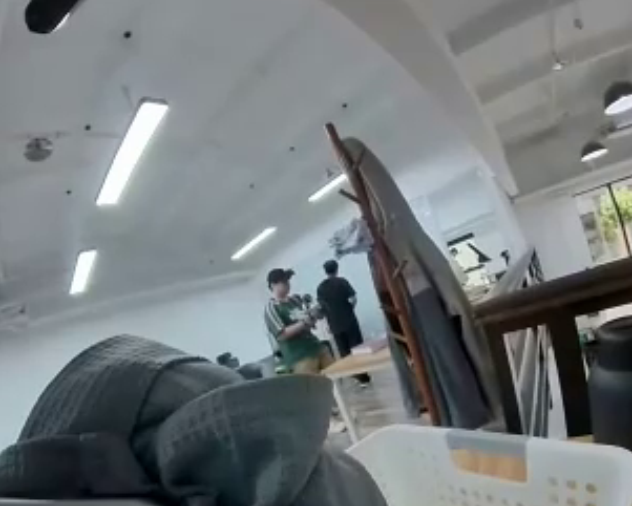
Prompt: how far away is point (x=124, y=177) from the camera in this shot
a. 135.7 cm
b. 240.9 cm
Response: b. 240.9 cm

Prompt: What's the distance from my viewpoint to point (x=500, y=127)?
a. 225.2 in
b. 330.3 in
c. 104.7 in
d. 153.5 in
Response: a. 225.2 in

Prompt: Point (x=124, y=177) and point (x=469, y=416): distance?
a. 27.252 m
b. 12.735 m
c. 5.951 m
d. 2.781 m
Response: d. 2.781 m

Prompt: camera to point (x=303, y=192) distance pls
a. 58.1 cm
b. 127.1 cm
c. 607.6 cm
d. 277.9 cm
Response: c. 607.6 cm

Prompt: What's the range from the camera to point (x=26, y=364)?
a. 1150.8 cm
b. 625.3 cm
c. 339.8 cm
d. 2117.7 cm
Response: c. 339.8 cm

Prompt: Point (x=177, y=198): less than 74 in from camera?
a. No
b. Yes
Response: a. No

